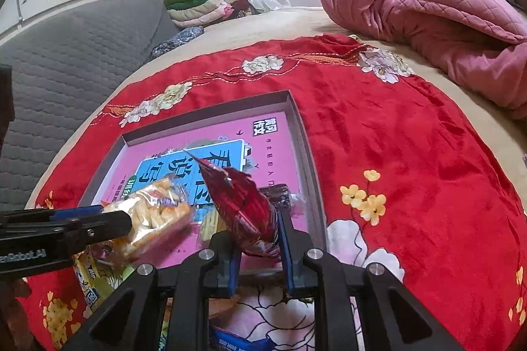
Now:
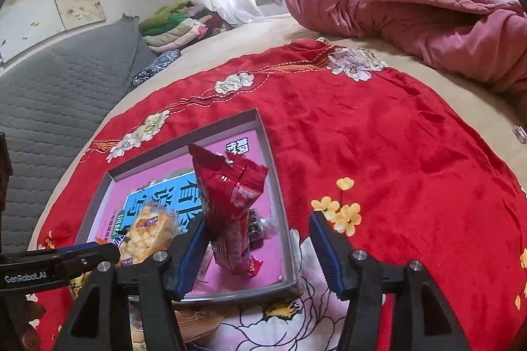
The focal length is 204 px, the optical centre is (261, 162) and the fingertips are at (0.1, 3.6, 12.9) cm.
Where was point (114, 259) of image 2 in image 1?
[125, 230]
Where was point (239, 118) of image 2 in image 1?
[269, 98]
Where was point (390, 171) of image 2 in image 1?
[412, 170]
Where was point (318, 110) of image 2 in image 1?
[347, 102]
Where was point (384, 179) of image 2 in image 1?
[406, 177]
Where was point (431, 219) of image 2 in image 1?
[445, 220]
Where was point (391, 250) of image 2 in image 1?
[411, 242]
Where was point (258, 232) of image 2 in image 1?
[287, 207]
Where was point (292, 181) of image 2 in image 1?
[320, 165]
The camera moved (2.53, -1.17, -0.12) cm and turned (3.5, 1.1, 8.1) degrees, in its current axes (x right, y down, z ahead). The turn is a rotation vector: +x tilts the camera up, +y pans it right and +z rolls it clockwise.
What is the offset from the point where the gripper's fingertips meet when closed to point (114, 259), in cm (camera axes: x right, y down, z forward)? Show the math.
In image 1: (125, 230)
Lens distortion: too large to triangulate
Depth by eye ≈ 12.2 cm
Right of the camera ≈ -12.3 cm
Down from the camera ≈ 8.1 cm
Offset = (right, down, depth) − fingertips = (-12.3, 8.1, 12.2) − (0.1, 3.6, 12.9) = (-12.4, 4.5, -0.7) cm
Between the fingers? no
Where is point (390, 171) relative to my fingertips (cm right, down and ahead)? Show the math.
In image 1: (412, 170)
Lens distortion: too large to triangulate
Depth by eye ≈ 16.9 cm
Right of the camera ≈ 12.5 cm
Down from the camera ≈ 0.8 cm
Offset = (right, down, depth) − fingertips = (12.5, 0.8, 16.9) − (0.1, 3.6, 12.9) = (12.4, -2.8, 4.0) cm
Between the fingers? no
